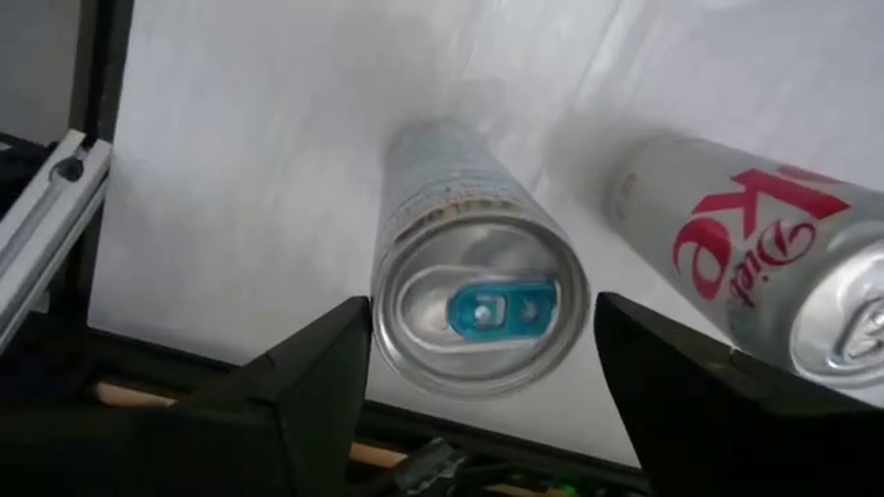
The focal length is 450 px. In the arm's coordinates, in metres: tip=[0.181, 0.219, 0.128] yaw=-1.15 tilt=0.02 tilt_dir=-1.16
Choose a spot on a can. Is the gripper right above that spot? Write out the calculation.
Can: at (479, 289)
Going straight down, the gripper lands at: (483, 324)
Gap right in the image ≈ -0.001 m
Gap up in the image ≈ 0.012 m
Image right, in the arm's axes = (cos(yaw), sin(yaw)) = (cos(-1.15), sin(-1.15)) = (0.408, -0.913)
Image up, in the arm's axes = (-sin(yaw), cos(yaw)) = (0.913, 0.408)
Move = gap right · image right + gap up · image up = -0.001 · (0.408, -0.913) + 0.012 · (0.913, 0.408) = (0.011, 0.006) m
Target = tip + move = (0.181, 0.219) + (0.011, 0.006) = (0.192, 0.225) m
Length of the move = √(0.011² + 0.006²) = 0.013 m
Lined up (within 0.02 m)? 0.013 < 0.02, so yes
